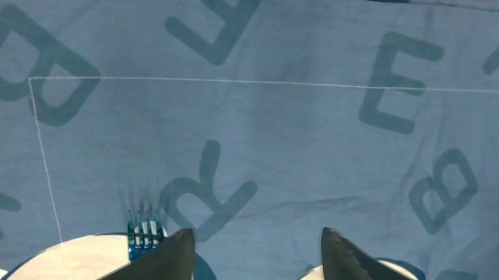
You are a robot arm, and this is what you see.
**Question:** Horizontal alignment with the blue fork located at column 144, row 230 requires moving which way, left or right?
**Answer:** left

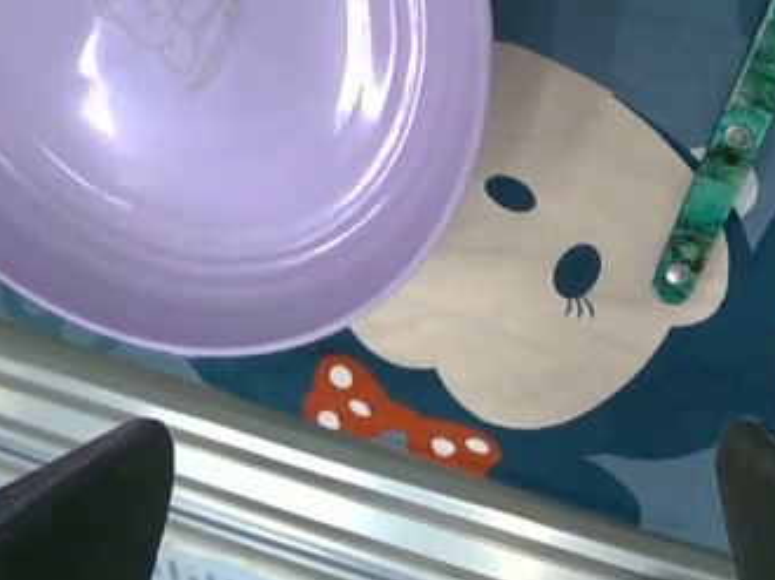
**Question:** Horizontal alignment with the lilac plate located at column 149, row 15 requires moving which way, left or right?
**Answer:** left

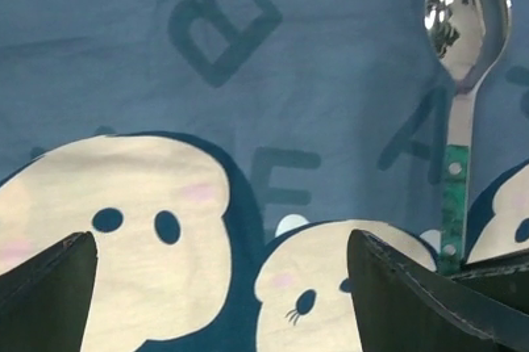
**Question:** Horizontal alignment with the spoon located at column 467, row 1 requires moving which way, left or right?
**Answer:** right

